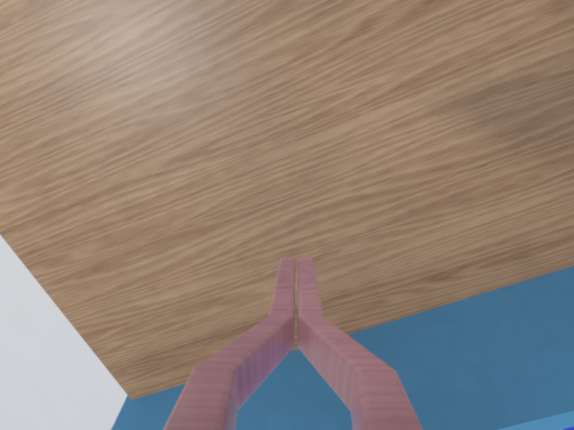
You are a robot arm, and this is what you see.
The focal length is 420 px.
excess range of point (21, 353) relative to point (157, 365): 35 in
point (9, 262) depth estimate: 52 in
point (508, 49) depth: 15 in
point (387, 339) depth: 20 in
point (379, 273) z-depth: 20 in
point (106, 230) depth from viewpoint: 19 in
